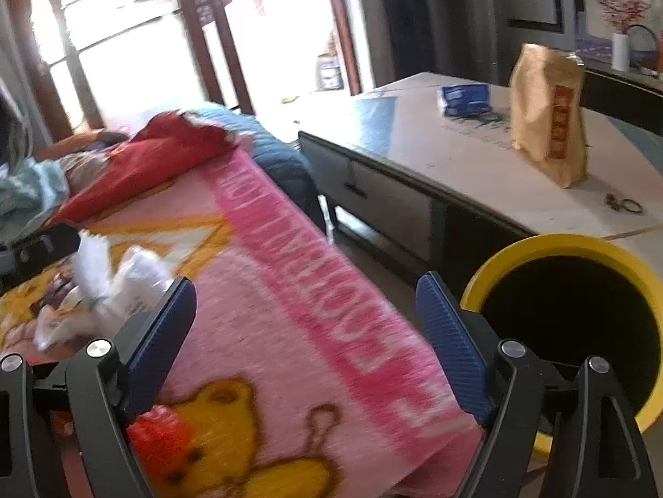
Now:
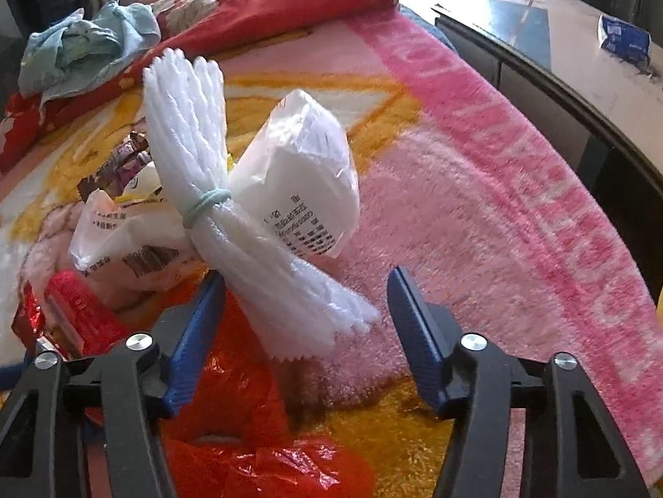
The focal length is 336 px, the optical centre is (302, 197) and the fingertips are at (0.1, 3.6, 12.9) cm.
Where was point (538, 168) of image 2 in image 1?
[302, 255]
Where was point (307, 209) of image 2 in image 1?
[144, 302]
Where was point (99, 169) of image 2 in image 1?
[41, 297]
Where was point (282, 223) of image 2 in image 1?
[135, 309]
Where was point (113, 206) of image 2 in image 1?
[55, 314]
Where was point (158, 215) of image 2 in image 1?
[81, 317]
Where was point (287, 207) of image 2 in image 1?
[135, 303]
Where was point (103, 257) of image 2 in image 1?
[53, 342]
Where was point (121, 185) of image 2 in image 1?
[57, 303]
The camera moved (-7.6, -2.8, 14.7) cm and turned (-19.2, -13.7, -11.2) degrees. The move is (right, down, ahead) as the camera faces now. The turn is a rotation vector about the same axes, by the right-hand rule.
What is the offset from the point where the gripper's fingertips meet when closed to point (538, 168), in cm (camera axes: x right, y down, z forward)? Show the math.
Match in image 1: (302, 255)
Lens distortion: too large to triangulate
Depth ~ 18.3 cm
Right of the camera ~ 15.7 cm
Down from the camera ~ -1.9 cm
Offset = (right, down, depth) - fingertips = (15.7, -1.9, 18.3) - (0.1, 3.6, 12.9) = (15.6, -5.5, 5.4) cm
Would the fingertips close on that exact spot? no
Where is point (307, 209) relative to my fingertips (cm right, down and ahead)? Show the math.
Match in image 1: (144, 302)
Lens distortion: too large to triangulate
Depth ~ 13.7 cm
Right of the camera = (x - centre x) * depth / focal length = (307 - 302) * 13.7 / 336 = 0.2 cm
Down from the camera = (y - centre y) * depth / focal length = (209 - 197) * 13.7 / 336 = 0.5 cm
Offset = (right, down, depth) - fingertips = (0.2, 0.5, 13.7) - (0.1, 3.6, 12.9) = (0.1, -3.1, 0.8) cm
Would the fingertips close on that exact spot? no
